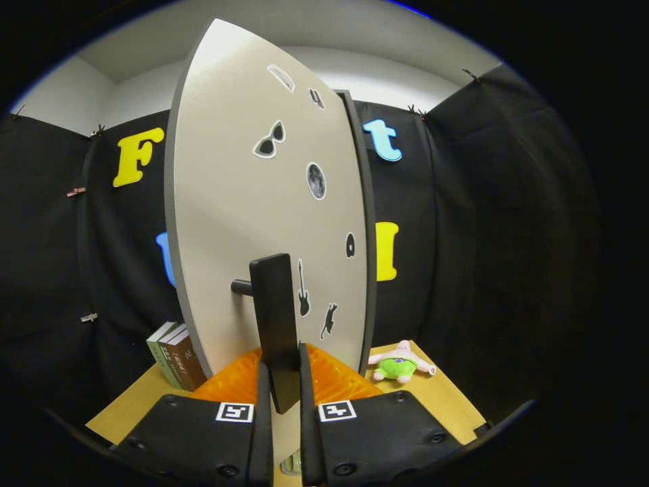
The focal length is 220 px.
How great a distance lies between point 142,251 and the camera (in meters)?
0.671

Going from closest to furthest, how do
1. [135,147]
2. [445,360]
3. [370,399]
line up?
[370,399], [135,147], [445,360]

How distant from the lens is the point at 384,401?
0.064 m

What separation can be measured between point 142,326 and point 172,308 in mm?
226

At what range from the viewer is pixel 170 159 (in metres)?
0.089

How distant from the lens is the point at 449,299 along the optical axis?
98.7cm

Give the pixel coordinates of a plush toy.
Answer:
(399, 364)

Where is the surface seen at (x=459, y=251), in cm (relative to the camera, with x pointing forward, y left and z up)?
(94.3, -66.5, -3.8)

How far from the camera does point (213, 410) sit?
51mm

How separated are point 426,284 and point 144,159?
155.1 centimetres

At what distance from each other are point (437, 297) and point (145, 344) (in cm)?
149.9

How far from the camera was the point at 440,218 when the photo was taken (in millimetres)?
1060

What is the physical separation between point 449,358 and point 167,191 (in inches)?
51.77

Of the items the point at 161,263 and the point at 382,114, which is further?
the point at 382,114

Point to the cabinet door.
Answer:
(228, 202)

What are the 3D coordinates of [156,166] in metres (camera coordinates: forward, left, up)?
(0.664, 0.666, 0.382)

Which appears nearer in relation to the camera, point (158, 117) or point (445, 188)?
point (158, 117)

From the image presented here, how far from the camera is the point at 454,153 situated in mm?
878

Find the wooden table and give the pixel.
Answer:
[444, 398]

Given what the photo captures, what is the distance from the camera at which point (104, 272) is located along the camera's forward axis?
58.4 cm
